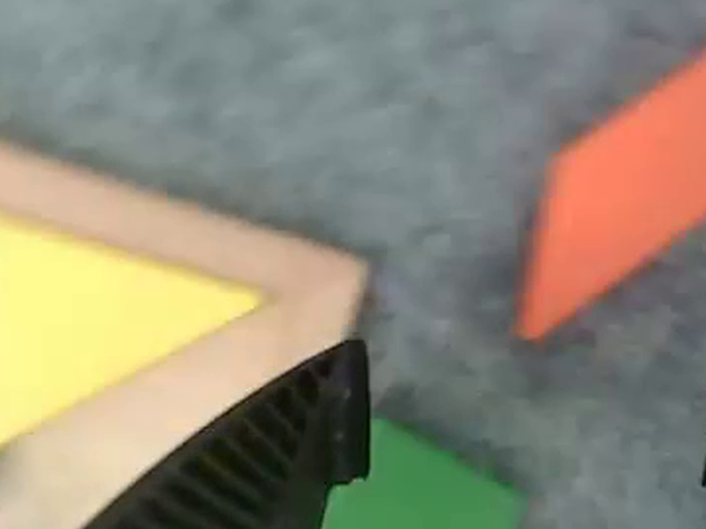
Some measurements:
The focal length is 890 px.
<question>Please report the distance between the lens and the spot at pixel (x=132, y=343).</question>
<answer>That's 15.9 cm.</answer>
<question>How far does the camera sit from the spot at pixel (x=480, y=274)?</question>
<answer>About 16.9 cm.</answer>
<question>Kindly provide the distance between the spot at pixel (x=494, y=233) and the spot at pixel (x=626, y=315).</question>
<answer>I get 3.1 cm.</answer>
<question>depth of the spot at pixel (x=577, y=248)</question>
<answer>I'd estimate 16.3 cm.</answer>
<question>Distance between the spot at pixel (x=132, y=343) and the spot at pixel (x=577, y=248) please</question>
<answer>It comes to 8.1 cm.</answer>
